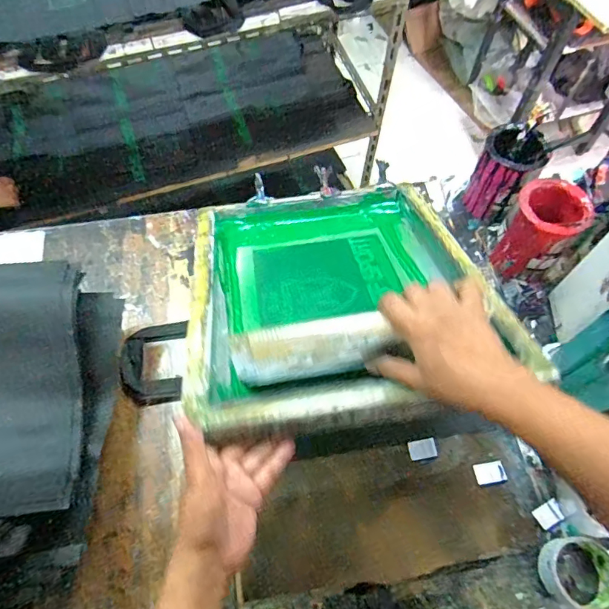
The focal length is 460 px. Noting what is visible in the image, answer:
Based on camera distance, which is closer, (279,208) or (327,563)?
(327,563)

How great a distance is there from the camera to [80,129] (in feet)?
4.487

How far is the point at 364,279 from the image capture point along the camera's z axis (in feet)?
2.339

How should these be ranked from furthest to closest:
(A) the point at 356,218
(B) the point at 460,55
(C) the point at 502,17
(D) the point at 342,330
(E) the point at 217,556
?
(B) the point at 460,55 → (C) the point at 502,17 → (A) the point at 356,218 → (D) the point at 342,330 → (E) the point at 217,556

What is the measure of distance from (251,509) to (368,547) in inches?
10.92

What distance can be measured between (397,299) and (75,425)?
1.526ft

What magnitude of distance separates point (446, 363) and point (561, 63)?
5.668 ft

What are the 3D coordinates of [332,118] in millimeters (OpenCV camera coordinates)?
(99, -654, 1608)

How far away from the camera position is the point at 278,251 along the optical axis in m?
0.806

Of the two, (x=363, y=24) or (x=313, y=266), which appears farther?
(x=363, y=24)

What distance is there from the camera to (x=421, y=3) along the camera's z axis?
2.227m

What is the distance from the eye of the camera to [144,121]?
4.770 ft

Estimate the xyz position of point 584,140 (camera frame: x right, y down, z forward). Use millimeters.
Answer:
(1293, -756, 2114)

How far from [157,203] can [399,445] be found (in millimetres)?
1176

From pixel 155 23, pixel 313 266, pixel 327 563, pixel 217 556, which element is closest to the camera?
pixel 217 556

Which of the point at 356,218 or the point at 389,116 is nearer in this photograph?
the point at 356,218

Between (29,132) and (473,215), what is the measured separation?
121.8cm

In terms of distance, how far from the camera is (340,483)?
67.2cm

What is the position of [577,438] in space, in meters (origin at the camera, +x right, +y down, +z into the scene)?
(0.225, 0.110, 0.377)

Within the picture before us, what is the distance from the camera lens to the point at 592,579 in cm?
60.9

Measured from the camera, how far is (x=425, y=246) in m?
0.761

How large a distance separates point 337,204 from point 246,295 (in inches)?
10.71

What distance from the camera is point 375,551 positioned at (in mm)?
633
